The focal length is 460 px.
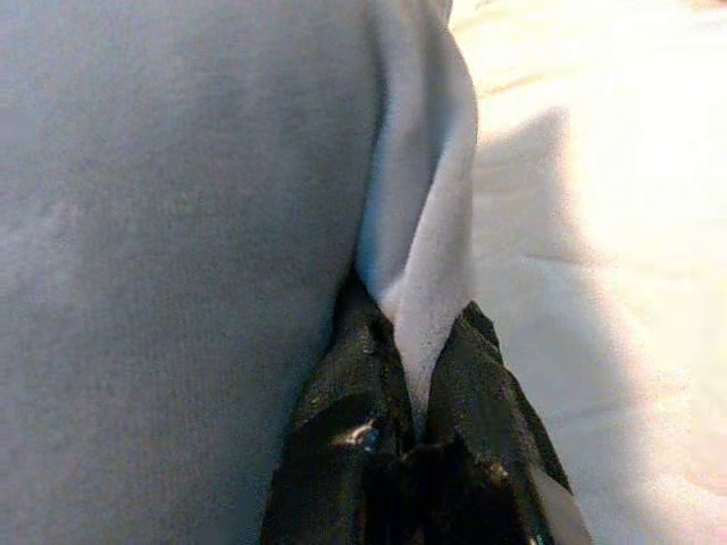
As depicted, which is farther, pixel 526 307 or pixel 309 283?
pixel 526 307

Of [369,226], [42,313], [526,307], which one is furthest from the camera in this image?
[526,307]

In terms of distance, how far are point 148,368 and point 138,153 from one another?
3.3 cm

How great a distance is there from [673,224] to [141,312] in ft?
0.751

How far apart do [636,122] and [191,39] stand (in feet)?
0.894

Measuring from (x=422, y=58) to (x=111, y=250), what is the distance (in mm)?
65

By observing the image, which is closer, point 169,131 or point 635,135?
point 169,131

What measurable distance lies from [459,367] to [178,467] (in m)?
0.043

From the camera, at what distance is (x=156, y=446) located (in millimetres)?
64

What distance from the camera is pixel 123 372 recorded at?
0.212ft

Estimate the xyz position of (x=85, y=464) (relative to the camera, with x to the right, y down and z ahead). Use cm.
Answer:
(-3.8, 2.7, 6.2)

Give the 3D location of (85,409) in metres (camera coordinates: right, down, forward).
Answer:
(-0.039, 0.020, 0.063)

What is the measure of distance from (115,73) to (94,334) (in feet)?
0.140

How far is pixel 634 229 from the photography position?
0.723 ft

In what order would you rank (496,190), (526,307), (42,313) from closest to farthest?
(42,313), (526,307), (496,190)

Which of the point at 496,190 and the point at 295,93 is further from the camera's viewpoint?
the point at 496,190

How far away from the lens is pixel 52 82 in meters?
0.074

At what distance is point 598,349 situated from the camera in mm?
191

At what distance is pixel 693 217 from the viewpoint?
208mm

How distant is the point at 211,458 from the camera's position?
6.7 cm

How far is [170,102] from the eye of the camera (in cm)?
7.3

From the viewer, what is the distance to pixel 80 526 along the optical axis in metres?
0.060

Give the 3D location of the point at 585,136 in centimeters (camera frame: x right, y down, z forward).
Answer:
(13.6, -8.2, 28.2)
